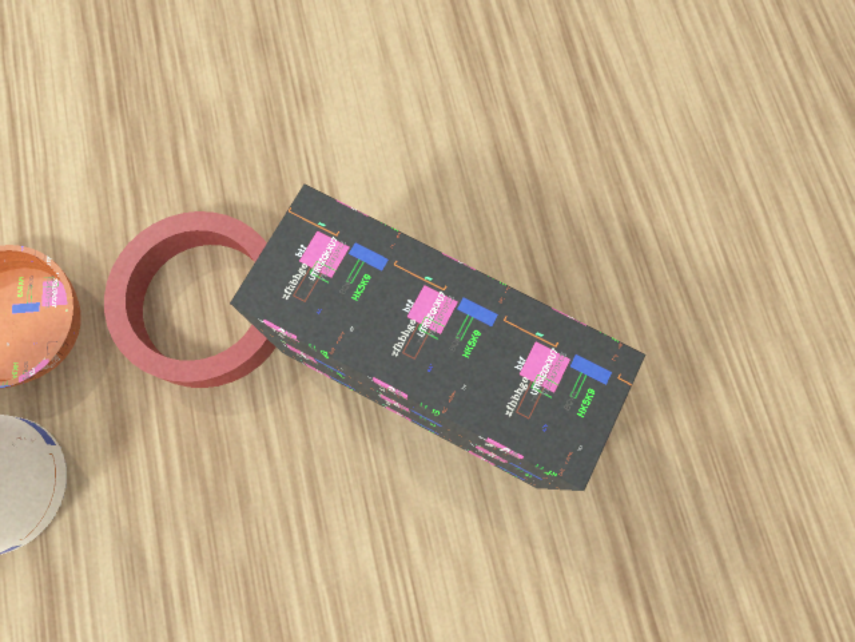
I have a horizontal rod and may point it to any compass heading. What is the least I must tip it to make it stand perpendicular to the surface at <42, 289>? approx. 90°
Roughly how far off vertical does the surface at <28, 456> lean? approx. 0°
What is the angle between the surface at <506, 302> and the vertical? approx. 90°
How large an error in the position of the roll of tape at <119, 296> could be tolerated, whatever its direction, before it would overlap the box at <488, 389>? approx. 5 millimetres
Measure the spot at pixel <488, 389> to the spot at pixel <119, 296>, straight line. approx. 224 millimetres
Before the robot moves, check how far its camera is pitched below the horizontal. approx. 76°
